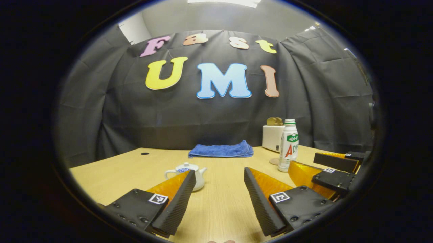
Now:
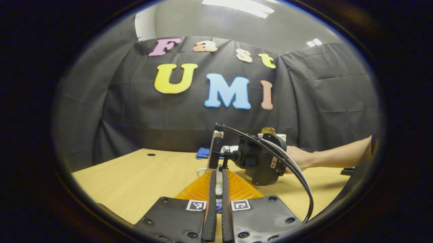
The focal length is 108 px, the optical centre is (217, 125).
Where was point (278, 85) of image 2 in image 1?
[283, 71]
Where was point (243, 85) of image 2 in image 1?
[240, 72]
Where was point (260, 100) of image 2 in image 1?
[263, 86]
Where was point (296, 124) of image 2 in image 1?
[308, 112]
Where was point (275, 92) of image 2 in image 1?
[279, 78]
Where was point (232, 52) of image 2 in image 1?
[225, 41]
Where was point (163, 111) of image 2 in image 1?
[156, 108]
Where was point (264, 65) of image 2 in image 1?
[263, 51]
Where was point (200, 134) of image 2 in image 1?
[195, 130]
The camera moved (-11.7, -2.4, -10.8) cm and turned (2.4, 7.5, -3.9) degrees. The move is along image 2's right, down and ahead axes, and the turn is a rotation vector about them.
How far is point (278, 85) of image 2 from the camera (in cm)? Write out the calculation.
In image 1: (283, 71)
Lens distortion: too large to triangulate
Depth by eye: about 93.9 cm
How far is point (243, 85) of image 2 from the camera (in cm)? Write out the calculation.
In image 1: (240, 72)
Lens distortion: too large to triangulate
Depth by eye: about 86.2 cm
